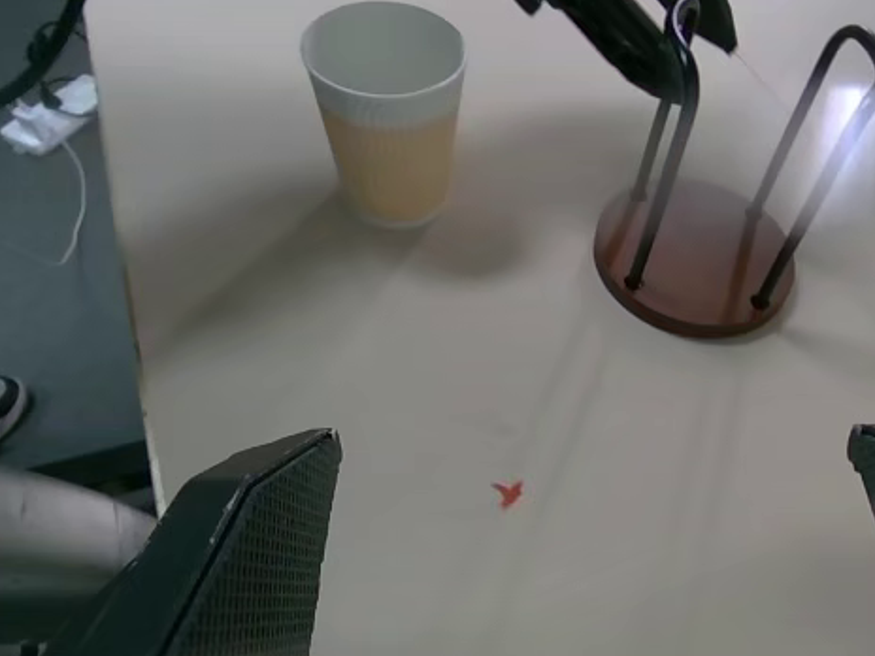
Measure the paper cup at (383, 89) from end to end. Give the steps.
Real size ≈ 10.3 cm
Edges: (383, 2), (383, 225)
Apparent size = 225 - 2 = 223 px
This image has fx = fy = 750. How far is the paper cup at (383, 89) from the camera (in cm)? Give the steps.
Depth = focal length * real size / apparent size = 750 * 10.3 / 223 = 34.6 cm
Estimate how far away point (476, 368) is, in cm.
34.1
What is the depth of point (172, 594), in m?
0.062
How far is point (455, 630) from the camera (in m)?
0.273
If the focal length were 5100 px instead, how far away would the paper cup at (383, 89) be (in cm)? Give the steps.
Depth = focal length * real size / apparent size = 5100 * 10.3 / 223 = 235.6 cm
